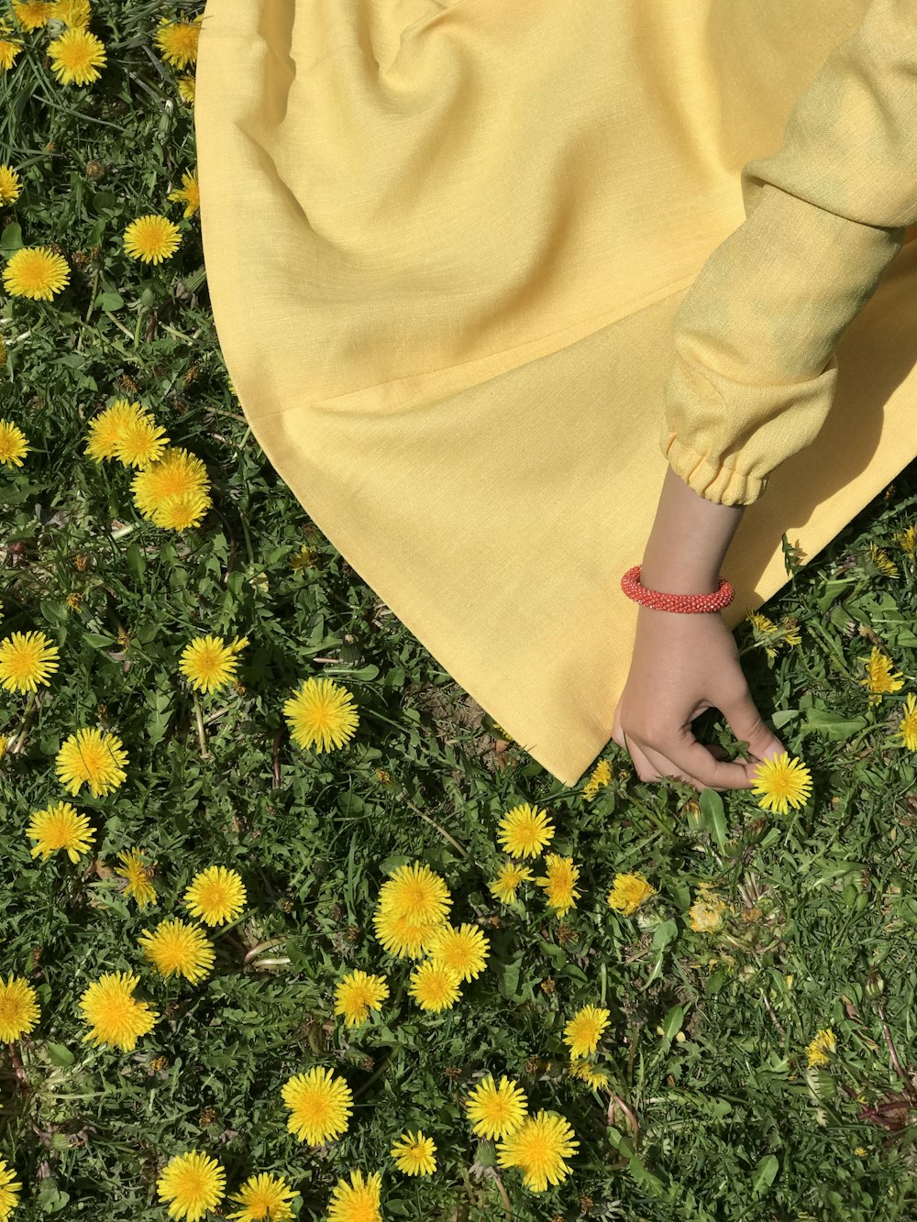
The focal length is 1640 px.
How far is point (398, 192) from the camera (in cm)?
106.0
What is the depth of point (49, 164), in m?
1.244
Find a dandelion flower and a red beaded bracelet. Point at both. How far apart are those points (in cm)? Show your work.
Dandelion flower: pixel (539, 1150), depth ≈ 100.3 cm
Red beaded bracelet: pixel (675, 599), depth ≈ 98.6 cm
Difference in the image plane ≈ 34.7 cm
Depth difference = 100.3 − 98.6 = 1.7 cm
Distance = √(difference in the image plane² + depth difference²) = √(34.7² + 1.7²) = 34.7 cm
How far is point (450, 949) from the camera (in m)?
1.033
